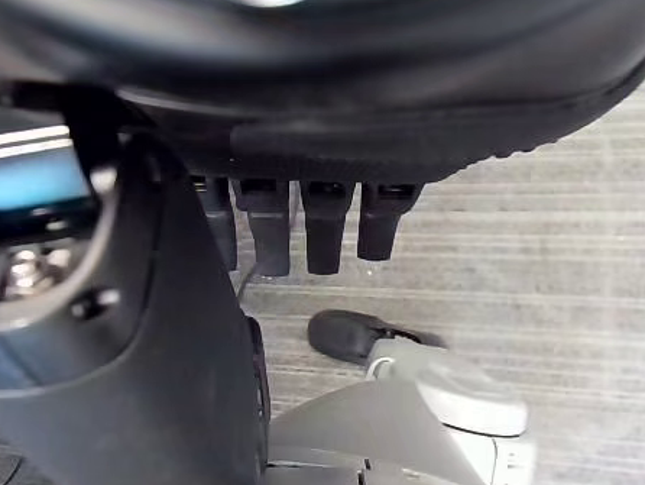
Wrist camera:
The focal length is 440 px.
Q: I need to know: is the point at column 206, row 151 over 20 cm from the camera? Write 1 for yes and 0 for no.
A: 0
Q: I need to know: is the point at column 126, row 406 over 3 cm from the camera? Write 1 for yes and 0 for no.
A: 1
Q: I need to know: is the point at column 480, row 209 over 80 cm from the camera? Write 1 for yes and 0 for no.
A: 0
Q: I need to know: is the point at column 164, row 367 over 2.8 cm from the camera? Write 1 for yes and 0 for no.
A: 1
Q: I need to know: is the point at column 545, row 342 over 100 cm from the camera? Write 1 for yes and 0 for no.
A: 0
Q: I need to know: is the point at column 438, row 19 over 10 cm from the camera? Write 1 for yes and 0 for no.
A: 0
